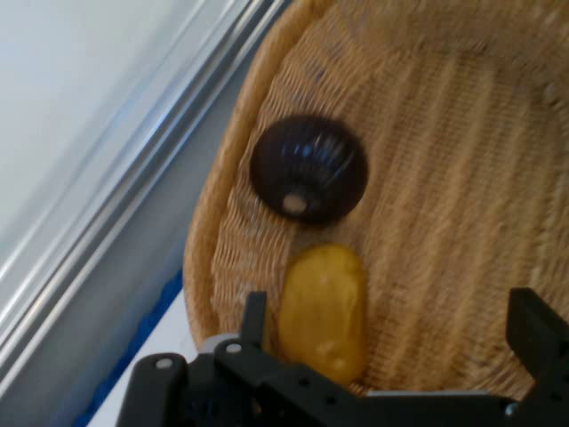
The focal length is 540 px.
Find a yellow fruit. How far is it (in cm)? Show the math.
Pixel: (323, 302)
Edges: (279, 314), (364, 314)
Size in pixels = 364 - 279 = 85 px
True size ≈ 5.5 cm
Distance from the camera = focal length * true size / size in pixels = 540 * 5.5 / 85 = 34.9 cm
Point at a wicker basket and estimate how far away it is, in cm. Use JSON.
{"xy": [451, 89], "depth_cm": 41.0}
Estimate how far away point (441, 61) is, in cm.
41.8
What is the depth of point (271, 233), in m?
0.401
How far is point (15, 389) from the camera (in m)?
0.513
